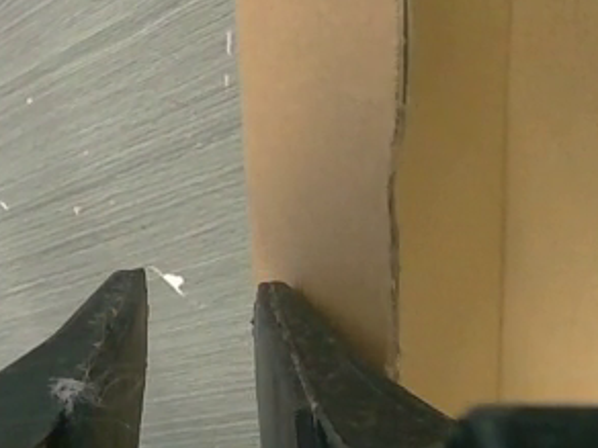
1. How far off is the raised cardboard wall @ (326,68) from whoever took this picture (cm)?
13.5 cm
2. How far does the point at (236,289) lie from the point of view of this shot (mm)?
399 mm
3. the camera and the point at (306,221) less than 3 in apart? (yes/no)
No
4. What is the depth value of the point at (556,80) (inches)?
12.1 in
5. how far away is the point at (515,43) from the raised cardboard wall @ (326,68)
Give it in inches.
7.7 in
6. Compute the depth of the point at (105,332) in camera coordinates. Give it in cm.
11.0 cm
